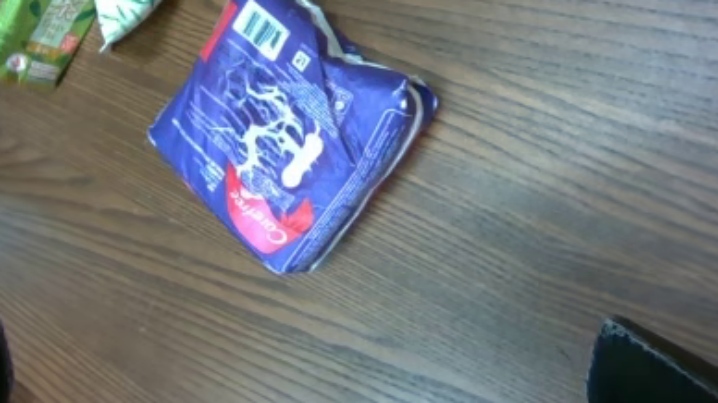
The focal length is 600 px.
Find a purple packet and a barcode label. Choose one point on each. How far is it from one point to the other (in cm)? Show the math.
Purple packet: at (284, 132), depth ≈ 31.0 cm
Barcode label: at (258, 26), depth ≈ 32.1 cm
Gap in the image plane ≈ 5.8 cm
Depth gap = 32.1 - 31.0 = 1.1 cm
Total distance = √(gap in the image plane² + depth gap²) = √(5.8² + 1.1²) = 5.9 cm
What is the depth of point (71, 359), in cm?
45.9
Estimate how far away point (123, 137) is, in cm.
44.2
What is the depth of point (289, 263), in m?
0.319
